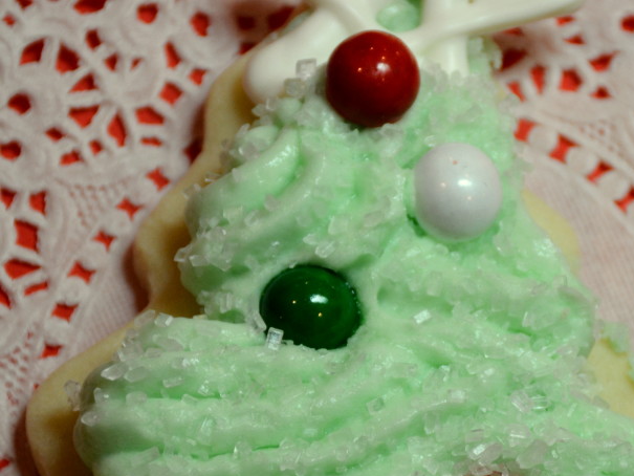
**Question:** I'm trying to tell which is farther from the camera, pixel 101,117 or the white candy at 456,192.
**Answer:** pixel 101,117

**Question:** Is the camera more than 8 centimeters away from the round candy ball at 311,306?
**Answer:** yes

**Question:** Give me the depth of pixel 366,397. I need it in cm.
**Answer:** 17.5

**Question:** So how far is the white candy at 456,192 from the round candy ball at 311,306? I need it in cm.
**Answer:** 2.1

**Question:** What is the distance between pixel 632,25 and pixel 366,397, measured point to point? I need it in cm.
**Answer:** 7.5

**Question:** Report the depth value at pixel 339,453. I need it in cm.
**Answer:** 17.3

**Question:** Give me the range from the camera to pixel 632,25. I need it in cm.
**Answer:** 21.9

